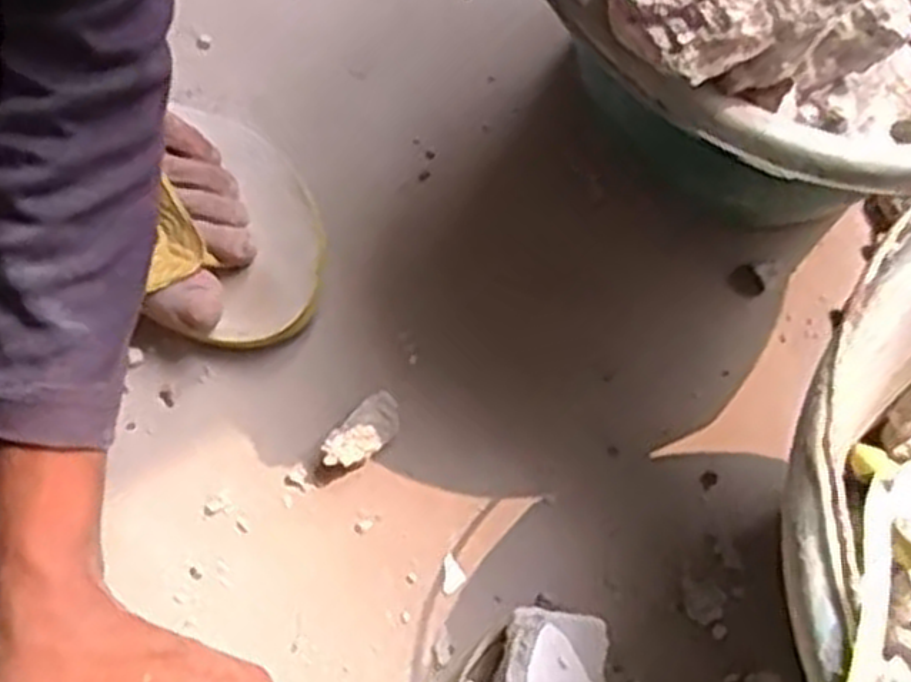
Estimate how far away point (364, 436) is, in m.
0.481
